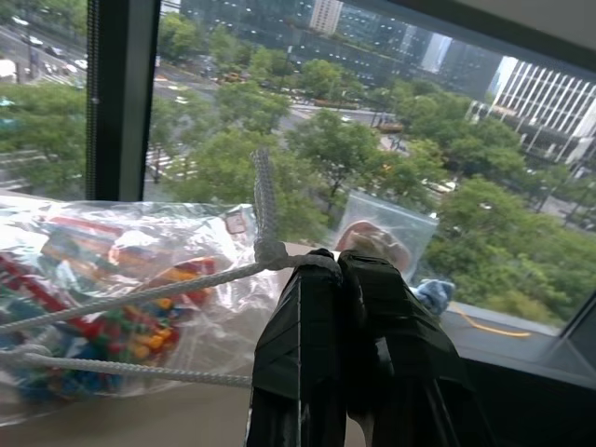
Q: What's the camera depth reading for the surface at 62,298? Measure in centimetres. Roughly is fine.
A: 31 cm
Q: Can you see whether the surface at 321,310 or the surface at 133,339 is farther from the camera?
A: the surface at 133,339
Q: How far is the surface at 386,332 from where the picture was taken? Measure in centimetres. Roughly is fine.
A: 6 cm
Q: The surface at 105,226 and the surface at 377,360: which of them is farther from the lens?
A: the surface at 105,226
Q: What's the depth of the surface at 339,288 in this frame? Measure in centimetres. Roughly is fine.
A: 8 cm
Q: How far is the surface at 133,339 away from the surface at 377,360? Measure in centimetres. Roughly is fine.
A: 30 cm
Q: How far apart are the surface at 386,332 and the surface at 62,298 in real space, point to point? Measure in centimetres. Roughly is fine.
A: 32 cm
